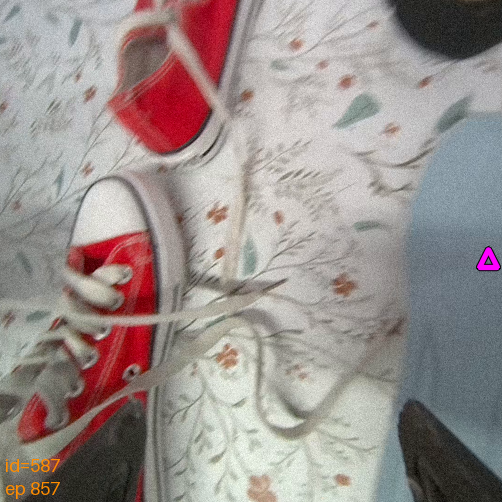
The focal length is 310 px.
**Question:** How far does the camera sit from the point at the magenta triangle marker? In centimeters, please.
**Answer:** ~17.7 cm.

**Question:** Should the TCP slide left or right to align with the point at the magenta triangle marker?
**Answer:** Right.

